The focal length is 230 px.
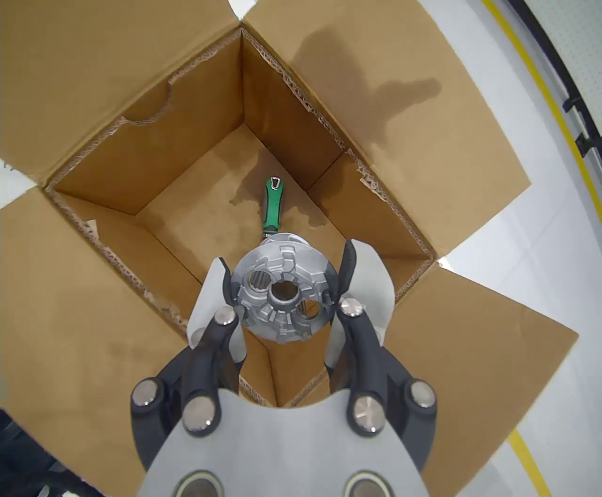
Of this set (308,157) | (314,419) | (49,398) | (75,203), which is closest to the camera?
(314,419)

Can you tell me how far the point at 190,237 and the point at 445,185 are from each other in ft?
1.086

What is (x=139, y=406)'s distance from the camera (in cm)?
6.5

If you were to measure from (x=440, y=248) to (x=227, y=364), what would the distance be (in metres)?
0.239

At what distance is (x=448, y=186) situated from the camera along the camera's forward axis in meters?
0.218

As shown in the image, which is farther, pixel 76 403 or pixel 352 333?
pixel 76 403

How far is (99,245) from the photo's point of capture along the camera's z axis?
0.619 ft

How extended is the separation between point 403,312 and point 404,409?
0.177 meters

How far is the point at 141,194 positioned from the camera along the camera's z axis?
0.968 ft

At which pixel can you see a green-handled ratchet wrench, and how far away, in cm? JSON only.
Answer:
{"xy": [273, 206], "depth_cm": 33.4}

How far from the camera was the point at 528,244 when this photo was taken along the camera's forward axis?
127.4 centimetres

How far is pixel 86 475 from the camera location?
152mm

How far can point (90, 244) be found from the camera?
0.601 feet

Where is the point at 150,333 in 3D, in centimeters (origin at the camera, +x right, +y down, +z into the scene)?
(-11.8, 7.0, 18.7)

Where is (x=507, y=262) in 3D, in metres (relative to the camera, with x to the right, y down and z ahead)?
(1.250, 0.080, 1.245)

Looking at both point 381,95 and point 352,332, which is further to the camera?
point 381,95

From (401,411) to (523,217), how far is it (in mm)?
1825

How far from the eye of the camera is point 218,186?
34.3cm
